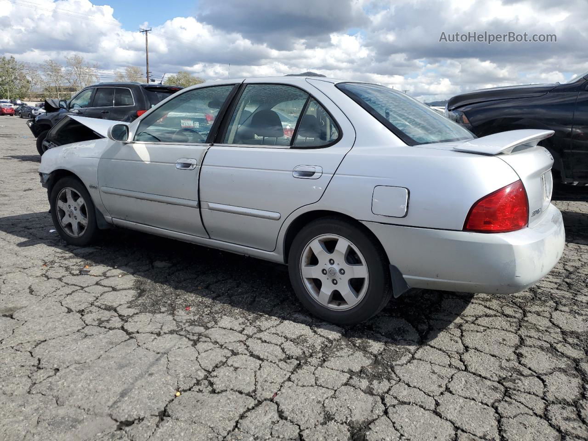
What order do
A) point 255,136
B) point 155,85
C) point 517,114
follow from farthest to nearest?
point 155,85, point 517,114, point 255,136

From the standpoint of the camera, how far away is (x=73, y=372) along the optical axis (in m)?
2.50

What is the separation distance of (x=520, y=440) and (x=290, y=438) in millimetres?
975

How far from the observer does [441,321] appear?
315 centimetres

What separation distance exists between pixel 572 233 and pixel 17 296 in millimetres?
5455

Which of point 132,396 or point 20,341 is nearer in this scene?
point 132,396

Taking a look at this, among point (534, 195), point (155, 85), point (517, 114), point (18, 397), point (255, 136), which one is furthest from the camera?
point (155, 85)

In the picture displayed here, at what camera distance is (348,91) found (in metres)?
3.18

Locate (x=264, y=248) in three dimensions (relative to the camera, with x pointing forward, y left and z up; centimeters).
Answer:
(332, 21, -20)

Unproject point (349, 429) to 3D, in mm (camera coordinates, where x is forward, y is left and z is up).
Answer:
(2082, -244, -916)

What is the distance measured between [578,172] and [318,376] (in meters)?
3.97

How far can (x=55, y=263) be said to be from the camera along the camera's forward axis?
4199 mm

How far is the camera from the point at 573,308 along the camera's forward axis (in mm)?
3328

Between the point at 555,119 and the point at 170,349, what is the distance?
4.56 meters

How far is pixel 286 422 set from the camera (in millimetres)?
2129

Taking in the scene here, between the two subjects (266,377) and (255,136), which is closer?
(266,377)

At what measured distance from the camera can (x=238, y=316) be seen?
3195 millimetres

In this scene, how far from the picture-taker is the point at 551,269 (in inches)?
109

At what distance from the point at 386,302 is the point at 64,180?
3412 mm

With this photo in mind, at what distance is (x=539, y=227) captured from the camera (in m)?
2.72

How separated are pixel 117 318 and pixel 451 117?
4.35 m

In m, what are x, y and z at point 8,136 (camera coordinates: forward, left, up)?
(19.75, 11.86, 3.48)

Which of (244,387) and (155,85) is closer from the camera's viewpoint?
(244,387)
